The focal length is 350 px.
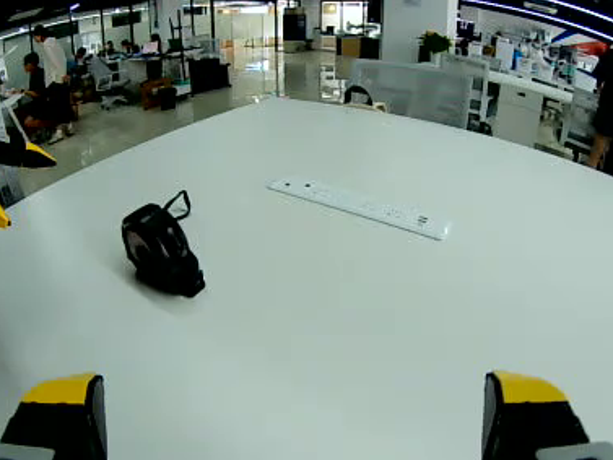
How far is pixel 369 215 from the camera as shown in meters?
0.498

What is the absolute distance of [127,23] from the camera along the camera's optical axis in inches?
190.31

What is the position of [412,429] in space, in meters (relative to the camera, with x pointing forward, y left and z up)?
(0.230, -0.084, -0.159)

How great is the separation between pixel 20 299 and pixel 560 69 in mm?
6007

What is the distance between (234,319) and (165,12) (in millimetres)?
6383

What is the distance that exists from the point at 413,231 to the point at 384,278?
0.115 metres

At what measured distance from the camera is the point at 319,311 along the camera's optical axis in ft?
1.128

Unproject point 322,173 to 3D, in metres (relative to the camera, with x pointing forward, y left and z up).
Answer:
(0.621, -0.030, 0.104)

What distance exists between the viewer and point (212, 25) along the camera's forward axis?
4981 millimetres

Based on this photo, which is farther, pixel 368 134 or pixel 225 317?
pixel 368 134

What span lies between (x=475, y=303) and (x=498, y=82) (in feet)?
9.667

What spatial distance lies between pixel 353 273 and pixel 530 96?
9.720 ft

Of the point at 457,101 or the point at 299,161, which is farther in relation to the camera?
the point at 457,101

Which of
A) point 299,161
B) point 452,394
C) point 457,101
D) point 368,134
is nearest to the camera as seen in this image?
point 452,394

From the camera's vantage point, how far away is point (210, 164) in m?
0.659

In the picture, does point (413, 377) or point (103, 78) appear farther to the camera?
point (103, 78)

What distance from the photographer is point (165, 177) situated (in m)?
0.608

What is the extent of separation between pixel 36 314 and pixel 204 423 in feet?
0.838

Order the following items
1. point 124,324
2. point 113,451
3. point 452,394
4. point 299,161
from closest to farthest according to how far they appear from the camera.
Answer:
1. point 113,451
2. point 452,394
3. point 124,324
4. point 299,161

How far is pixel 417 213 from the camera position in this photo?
0.503 m

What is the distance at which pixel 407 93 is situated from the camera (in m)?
1.036

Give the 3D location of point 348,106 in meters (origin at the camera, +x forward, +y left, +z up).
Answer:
(1.076, -0.141, 0.406)

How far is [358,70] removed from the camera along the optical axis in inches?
43.51
